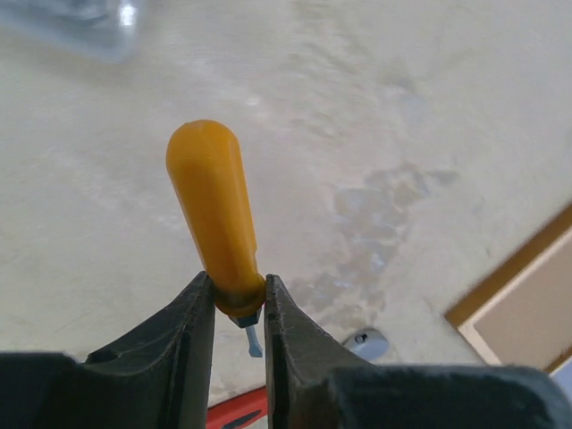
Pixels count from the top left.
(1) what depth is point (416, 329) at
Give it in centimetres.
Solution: 41.8 centimetres
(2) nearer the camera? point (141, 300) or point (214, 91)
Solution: point (214, 91)
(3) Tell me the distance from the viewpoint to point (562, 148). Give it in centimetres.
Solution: 36.5 centimetres
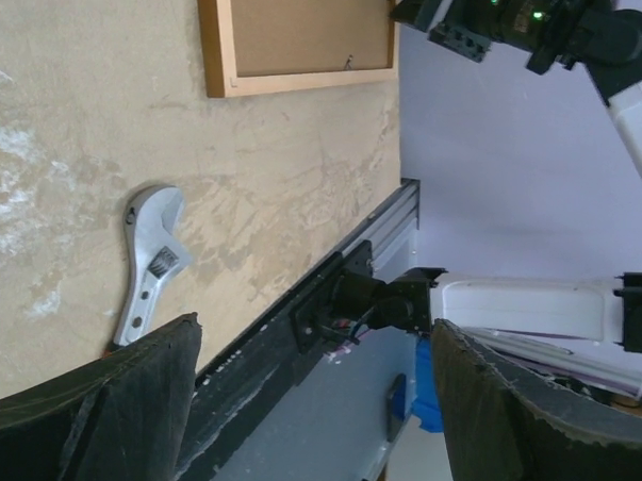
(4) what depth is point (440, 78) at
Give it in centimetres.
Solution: 71.6 centimetres
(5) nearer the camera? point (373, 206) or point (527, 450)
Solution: point (527, 450)
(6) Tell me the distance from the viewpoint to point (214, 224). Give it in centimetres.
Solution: 41.0 centimetres
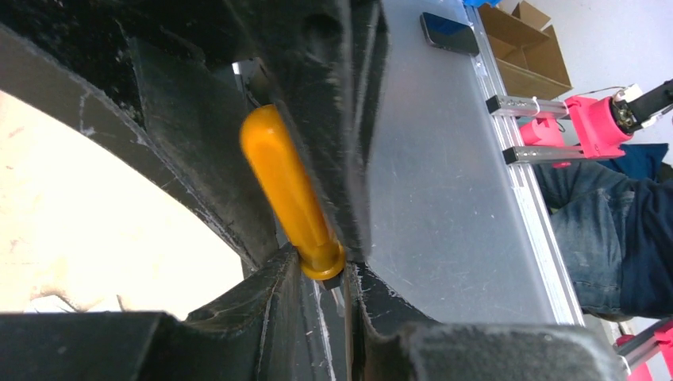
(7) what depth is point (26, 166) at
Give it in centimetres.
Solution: 31.3 centimetres
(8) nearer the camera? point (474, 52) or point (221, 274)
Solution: point (221, 274)
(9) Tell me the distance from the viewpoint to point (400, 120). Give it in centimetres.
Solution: 56.7 centimetres
